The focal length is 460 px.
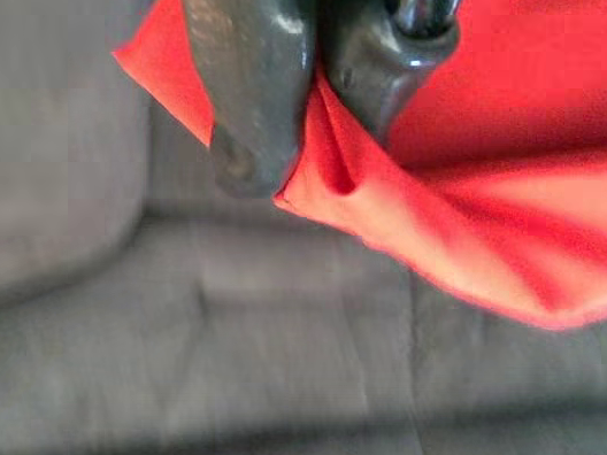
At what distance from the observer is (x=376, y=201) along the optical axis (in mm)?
62

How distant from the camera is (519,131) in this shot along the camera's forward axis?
0.322 feet

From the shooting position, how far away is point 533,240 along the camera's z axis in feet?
0.298

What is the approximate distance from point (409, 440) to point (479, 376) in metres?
0.173

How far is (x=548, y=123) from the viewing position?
98mm

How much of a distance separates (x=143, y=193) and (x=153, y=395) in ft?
0.870

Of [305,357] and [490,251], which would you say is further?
[305,357]

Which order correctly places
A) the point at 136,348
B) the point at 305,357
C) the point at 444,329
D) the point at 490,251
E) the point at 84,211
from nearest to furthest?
the point at 490,251 → the point at 84,211 → the point at 136,348 → the point at 305,357 → the point at 444,329

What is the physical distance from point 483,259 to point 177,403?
1.988ft

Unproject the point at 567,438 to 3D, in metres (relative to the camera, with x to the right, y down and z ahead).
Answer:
(0.475, 0.380, 0.836)

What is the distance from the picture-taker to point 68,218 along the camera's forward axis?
0.459 metres

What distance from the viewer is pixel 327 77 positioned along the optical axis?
0.060 metres

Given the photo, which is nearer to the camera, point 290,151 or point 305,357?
point 290,151

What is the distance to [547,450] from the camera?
81.4 centimetres

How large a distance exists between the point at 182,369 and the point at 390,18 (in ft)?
2.050

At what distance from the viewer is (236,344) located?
655 mm

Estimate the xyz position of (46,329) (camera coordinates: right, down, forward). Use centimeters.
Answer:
(-31.9, 12.7, 55.6)

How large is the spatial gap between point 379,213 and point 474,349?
0.850 meters

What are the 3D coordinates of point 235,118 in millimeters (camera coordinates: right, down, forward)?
(-9, -15, 60)

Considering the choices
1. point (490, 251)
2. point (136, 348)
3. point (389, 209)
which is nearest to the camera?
point (389, 209)

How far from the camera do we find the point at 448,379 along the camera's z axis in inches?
31.89

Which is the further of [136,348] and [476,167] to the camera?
[136,348]

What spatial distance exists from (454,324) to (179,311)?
49.1 cm
